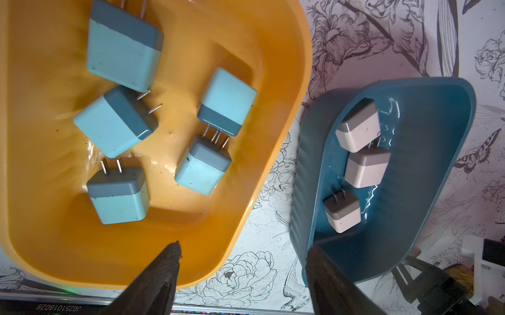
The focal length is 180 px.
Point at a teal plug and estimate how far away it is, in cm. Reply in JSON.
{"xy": [206, 161], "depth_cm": 16.9}
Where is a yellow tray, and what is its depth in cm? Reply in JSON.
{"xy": [251, 37], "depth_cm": 16.3}
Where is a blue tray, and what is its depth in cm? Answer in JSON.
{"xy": [427, 107], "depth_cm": 19.4}
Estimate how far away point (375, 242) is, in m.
0.262
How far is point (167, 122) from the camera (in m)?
0.176
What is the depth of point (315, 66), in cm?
18.9
